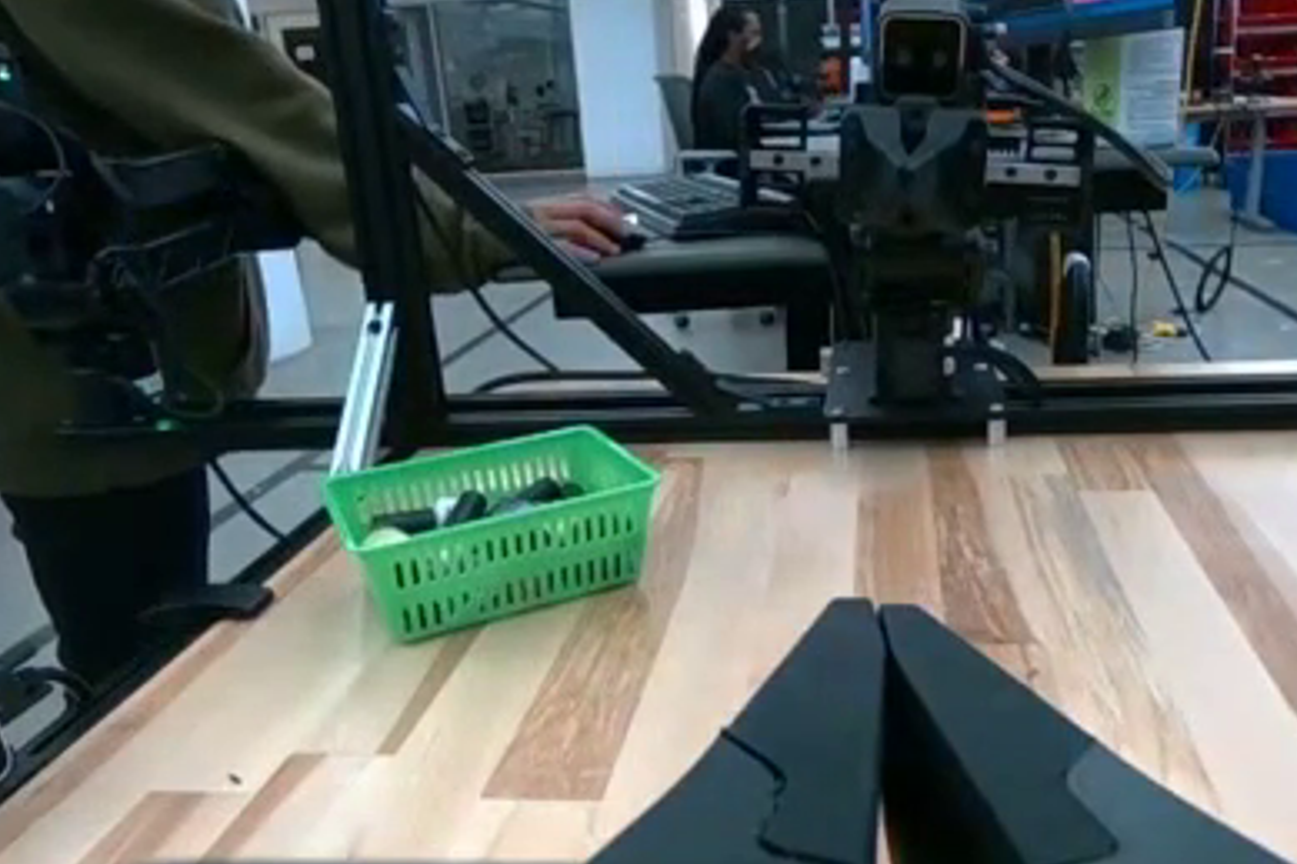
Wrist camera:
- Teleop here, how wide is the basket at (481, 572) so I can set the jaws?
- Approx. 14.1 centimetres.
- Give me the range from the camera to the basket at (481, 572).
- Approx. 52.3 centimetres.
